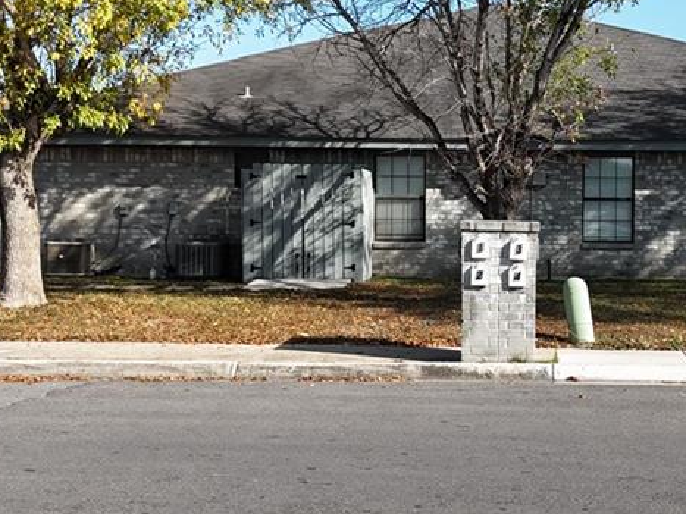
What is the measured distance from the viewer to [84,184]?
72.4 ft

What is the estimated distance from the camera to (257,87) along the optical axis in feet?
76.5

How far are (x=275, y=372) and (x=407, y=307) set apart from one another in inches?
202

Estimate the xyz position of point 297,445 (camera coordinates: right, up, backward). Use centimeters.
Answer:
(-30, -132, -725)

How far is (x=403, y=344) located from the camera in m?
12.0

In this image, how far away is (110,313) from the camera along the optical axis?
1481cm

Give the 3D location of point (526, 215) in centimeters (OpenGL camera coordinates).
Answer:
(380, 86, -2068)

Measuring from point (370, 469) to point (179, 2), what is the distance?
8515 millimetres

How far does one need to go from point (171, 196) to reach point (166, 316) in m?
7.49

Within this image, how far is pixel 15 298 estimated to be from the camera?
50.5 ft

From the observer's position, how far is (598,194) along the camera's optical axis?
20.4 meters

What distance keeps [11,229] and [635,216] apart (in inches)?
459

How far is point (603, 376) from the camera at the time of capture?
10.1 m

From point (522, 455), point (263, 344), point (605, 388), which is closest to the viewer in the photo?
point (522, 455)

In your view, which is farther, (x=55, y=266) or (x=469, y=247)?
(x=55, y=266)

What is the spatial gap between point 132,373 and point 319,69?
14.5 metres

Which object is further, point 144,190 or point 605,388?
point 144,190

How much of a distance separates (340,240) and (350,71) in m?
5.48

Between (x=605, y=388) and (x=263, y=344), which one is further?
(x=263, y=344)

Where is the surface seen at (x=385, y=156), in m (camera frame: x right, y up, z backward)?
(0.90, 2.10, -21.20)

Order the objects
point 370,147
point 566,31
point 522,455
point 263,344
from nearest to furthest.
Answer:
point 522,455, point 263,344, point 566,31, point 370,147

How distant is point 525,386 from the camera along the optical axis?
9.77m

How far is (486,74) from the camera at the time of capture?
49.2ft
